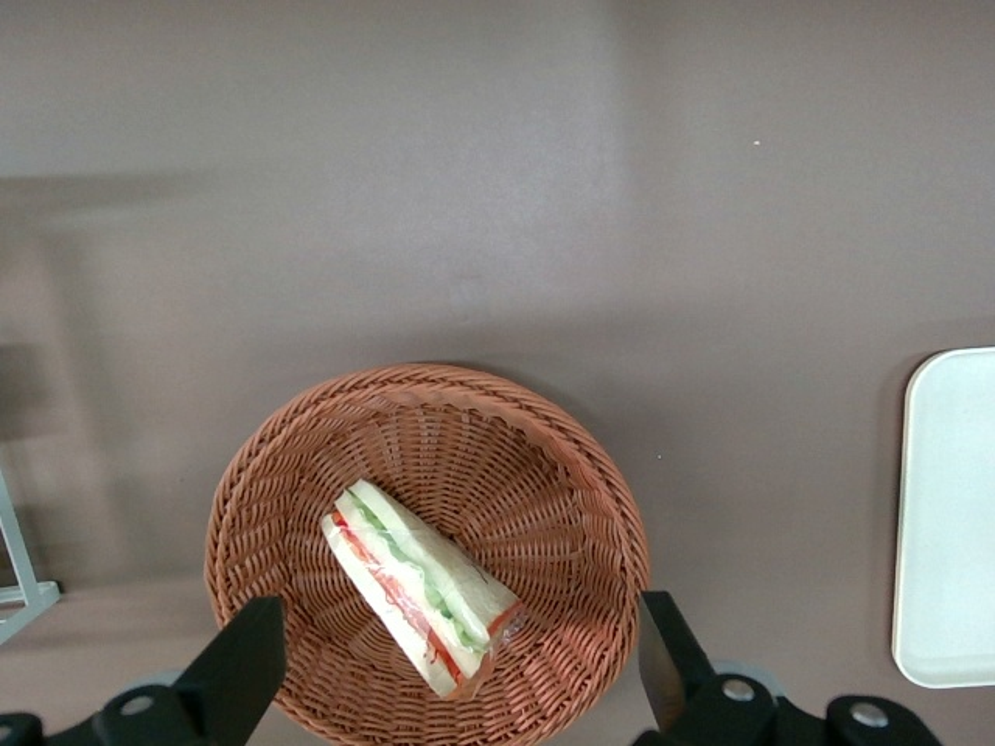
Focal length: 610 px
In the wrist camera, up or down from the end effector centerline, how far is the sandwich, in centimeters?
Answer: 10.4 down
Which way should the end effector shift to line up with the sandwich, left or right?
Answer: left
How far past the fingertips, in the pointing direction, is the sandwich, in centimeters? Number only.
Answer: 18.5
